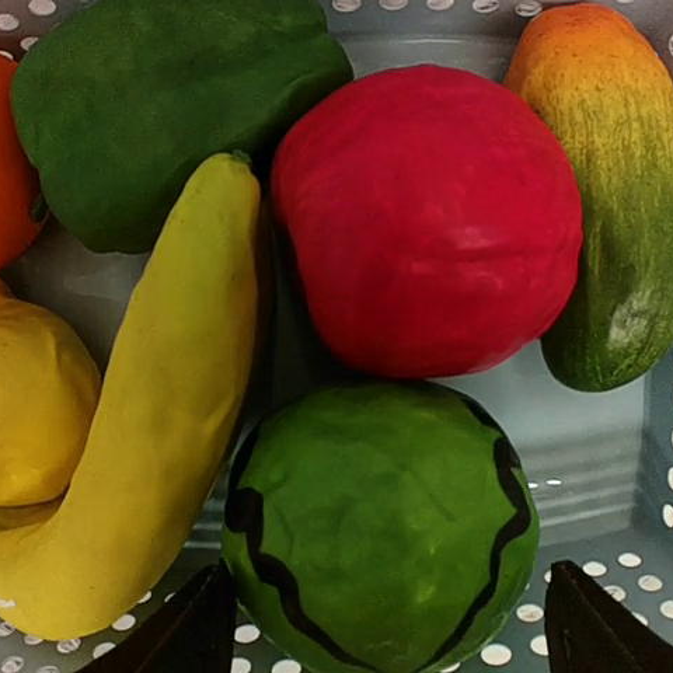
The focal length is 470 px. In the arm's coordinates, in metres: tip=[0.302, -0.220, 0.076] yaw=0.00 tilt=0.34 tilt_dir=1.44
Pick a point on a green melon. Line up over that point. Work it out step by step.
Green melon: at (380, 536)
Spot straight below the gripper: (389, 592)
Error right in the picture ≈ -0.001 m
Error up in the picture ≈ 0.020 m
Picture right, in the arm's axes = (cos(yaw), sin(yaw)) = (cos(0.00), sin(0.00)) = (1.000, 0.000)
Picture up, in the arm's axes = (-sin(yaw), cos(yaw)) = (0.000, 1.000)
Move = error right * picture right + error up * picture up = -0.001 * (1.000, 0.000) + 0.020 * (0.000, 1.000) = (-0.001, 0.020) m
Target = tip + move = (0.302, -0.220) + (-0.001, 0.020) = (0.301, -0.200) m
Distance to move = sqrt((-0.001)^2 + 0.020^2) = 0.02002 m
Lined up before moving (within 0.02 m)? 0.02002 >= 0.02, so no
